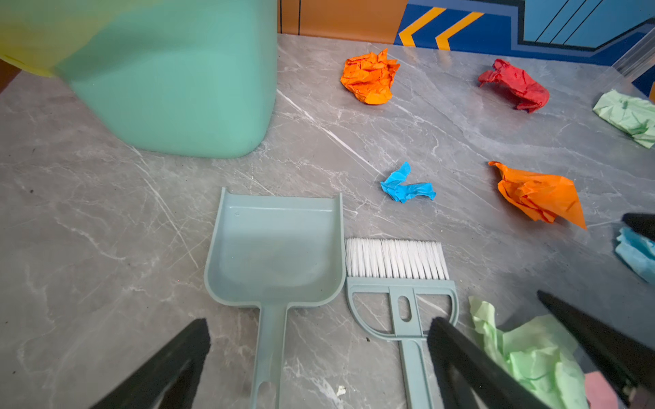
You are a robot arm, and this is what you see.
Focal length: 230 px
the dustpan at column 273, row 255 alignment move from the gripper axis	left: 1.7 inches; down: 2.4 inches
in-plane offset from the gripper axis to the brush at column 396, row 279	right: 3.1 inches; down: 3.1 inches
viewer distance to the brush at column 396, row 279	8.9 inches
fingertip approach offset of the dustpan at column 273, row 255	4.7 inches
